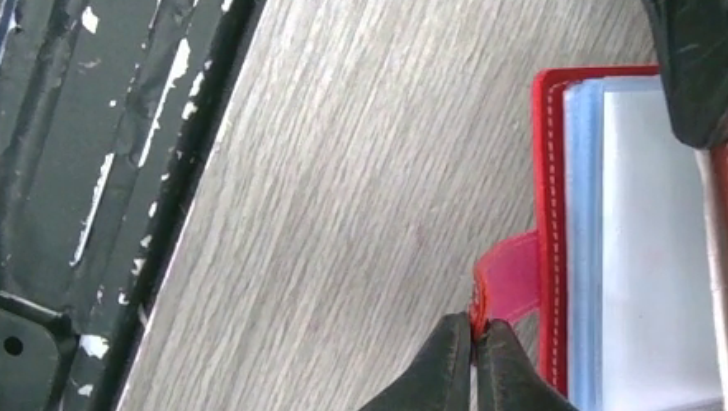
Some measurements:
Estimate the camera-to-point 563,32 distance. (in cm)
20.5 cm
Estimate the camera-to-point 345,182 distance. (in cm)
22.4 cm
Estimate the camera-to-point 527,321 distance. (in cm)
19.6 cm
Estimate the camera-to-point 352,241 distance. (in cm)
22.6 cm
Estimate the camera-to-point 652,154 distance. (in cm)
16.9 cm
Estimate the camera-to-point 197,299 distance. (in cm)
23.9 cm
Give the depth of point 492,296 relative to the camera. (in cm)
15.9 cm
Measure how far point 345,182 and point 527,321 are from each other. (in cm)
7.0 cm
